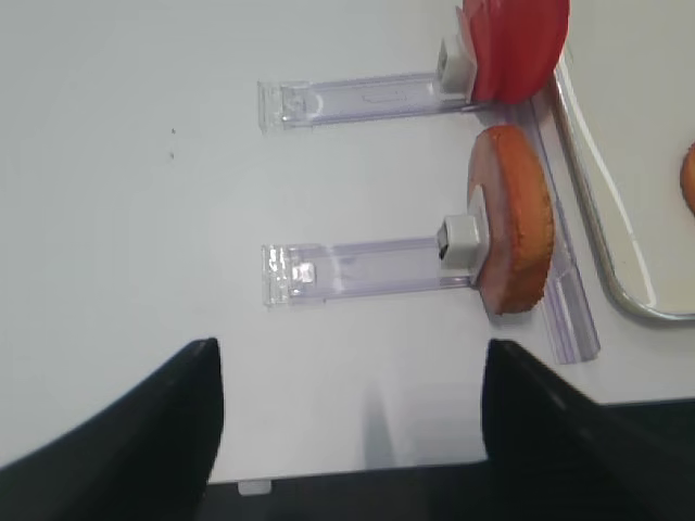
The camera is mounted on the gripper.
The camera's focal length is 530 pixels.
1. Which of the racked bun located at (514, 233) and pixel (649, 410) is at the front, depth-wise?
the racked bun located at (514, 233)
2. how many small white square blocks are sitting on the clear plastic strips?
two of them
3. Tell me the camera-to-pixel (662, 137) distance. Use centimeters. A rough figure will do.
36 centimeters
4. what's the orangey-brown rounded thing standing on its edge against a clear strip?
it looks like a bun, maybe a toy one, standing upright.
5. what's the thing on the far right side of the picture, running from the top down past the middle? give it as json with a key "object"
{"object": "cream-coloured tray or plate with a shiny rim"}
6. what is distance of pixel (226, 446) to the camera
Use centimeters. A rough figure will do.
29 centimeters
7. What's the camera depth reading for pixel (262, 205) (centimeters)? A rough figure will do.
35 centimeters
